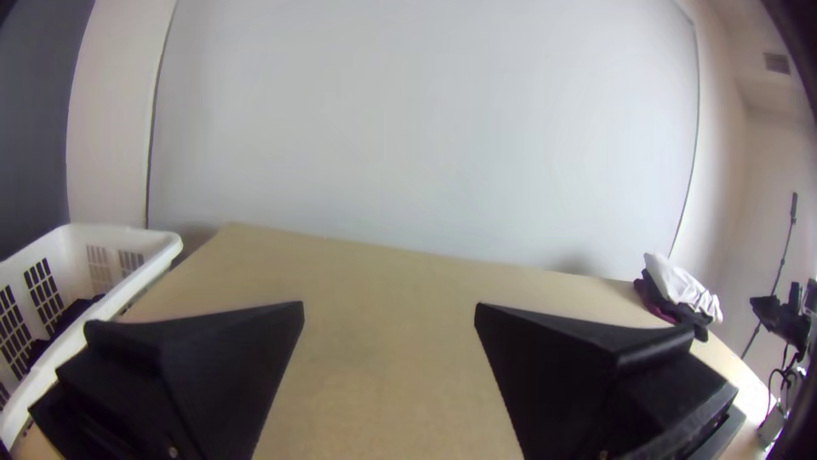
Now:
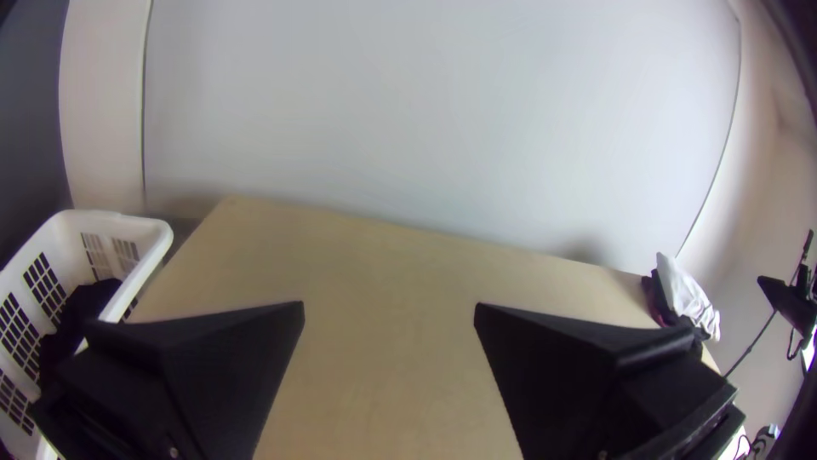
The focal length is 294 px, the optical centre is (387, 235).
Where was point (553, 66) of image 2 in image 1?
[524, 94]
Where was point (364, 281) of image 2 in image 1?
[364, 287]
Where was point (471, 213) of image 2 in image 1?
[462, 239]
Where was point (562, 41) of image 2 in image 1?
[530, 70]
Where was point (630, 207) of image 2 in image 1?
[614, 220]
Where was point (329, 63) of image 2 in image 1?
[326, 103]
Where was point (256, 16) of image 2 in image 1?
[261, 59]
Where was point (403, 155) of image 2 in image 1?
[395, 186]
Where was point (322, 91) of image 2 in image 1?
[320, 128]
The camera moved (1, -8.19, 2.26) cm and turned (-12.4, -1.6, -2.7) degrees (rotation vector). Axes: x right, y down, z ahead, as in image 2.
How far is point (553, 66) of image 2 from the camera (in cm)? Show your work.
Match in image 1: (524, 94)
Lens distortion: too large to triangulate
Depth: about 47.5 cm
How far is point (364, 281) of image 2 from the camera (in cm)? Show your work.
Match in image 1: (364, 287)
Lens distortion: small
Without the rotation = (364, 287) rotated by (12.4, 1.6, 2.7) degrees = (372, 222)
Parallax in y = 222 - 281 = -59 px
Pixels from centre = 222 - 235 = -13 px
Depth = (focal length * move down - pixels from centre * move ahead) / parallax = (294 * (-8.19) - (-13) * 2.26) / (-59) = (-2407.86 - (-29.38)) / (-59) = -2378.48 / (-59) = 40.3 cm
